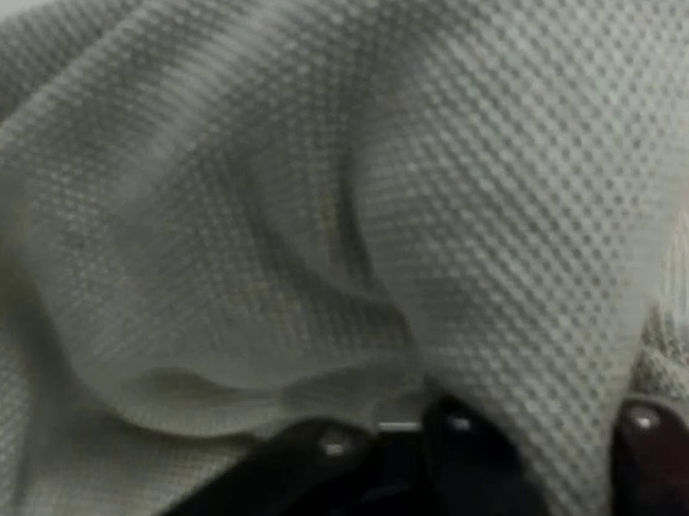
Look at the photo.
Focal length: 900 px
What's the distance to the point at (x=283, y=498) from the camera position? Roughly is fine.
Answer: 4 inches
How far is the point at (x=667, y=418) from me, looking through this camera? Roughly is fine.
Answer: 5 inches
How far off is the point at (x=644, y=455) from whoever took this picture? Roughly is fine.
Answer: 5 inches
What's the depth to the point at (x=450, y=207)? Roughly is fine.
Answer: 5 inches
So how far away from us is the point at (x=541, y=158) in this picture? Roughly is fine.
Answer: 5 inches
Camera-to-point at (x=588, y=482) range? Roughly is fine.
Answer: 5 inches
